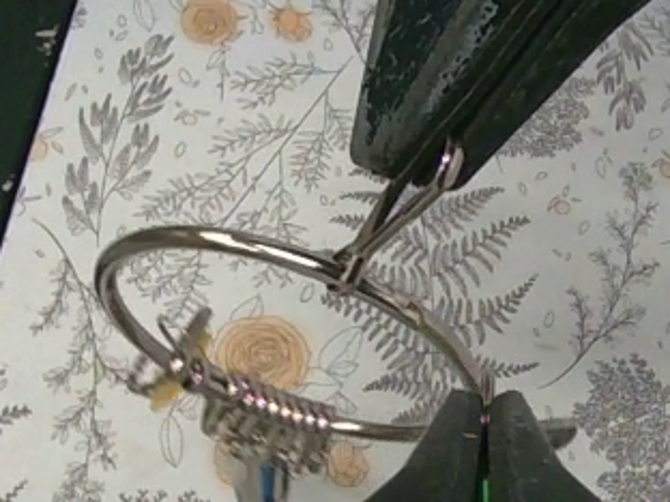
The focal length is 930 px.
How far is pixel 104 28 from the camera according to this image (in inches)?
18.31

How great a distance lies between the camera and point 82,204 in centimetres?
42.6

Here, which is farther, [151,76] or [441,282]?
[151,76]

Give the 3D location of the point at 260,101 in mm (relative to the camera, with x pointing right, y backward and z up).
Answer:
(-33, -454, 70)

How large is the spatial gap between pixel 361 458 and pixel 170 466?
7.5 cm

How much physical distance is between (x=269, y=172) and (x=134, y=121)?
0.214 ft

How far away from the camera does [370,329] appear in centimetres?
40.8

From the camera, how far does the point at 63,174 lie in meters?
0.43

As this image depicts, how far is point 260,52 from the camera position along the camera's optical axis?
18.33 inches

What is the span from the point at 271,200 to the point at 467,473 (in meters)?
0.33

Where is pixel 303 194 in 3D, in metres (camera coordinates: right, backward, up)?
(-0.012, -0.434, 0.025)

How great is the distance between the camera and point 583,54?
134 mm

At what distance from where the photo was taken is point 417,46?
0.462 ft

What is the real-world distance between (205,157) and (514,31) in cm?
32.0

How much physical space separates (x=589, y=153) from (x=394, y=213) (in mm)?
319

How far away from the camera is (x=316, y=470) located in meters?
0.38

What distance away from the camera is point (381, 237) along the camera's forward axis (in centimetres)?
16.1

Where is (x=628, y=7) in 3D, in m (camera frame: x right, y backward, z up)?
(0.042, -0.128, 0.035)

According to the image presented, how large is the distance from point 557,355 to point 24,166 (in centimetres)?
24.8

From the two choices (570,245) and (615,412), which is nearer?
(615,412)
